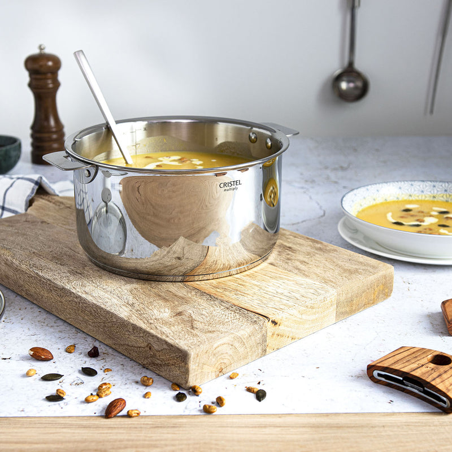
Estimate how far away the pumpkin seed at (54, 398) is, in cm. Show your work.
Edge pixels: (45, 398), (63, 397)
Physical size ≈ 1.9 cm
Size in pixels = √((63 - 45)² + (398 - 397)²) = 18 px
Focal length ≈ 590 px
Depth = focal length · physical size / size in pixels = 590 · 1.9 / 18 = 62.3 cm
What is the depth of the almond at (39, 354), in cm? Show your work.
Edge pixels: (28, 352), (53, 356)
Physical size ≈ 3.0 cm
Size in pixels = √((53 - 28)² + (356 - 352)²) = 25 px
Depth = focal length · physical size / size in pixels = 590 · 3.0 / 25 = 70.8 cm
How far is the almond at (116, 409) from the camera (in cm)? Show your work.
Edge pixels: (104, 416), (125, 399)
Physical size ≈ 2.8 cm
Size in pixels = √((125 - 104)² + (416 - 399)²) = 27 px
Depth = focal length · physical size / size in pixels = 590 · 2.8 / 27 = 61.2 cm
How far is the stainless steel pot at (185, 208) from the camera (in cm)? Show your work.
Edge pixels: (43, 159), (281, 159)
Physical size ≈ 32.9 cm
Size in pixels = 281 - 43 = 238 px
Depth = focal length · physical size / size in pixels = 590 · 32.9 / 238 = 81.6 cm
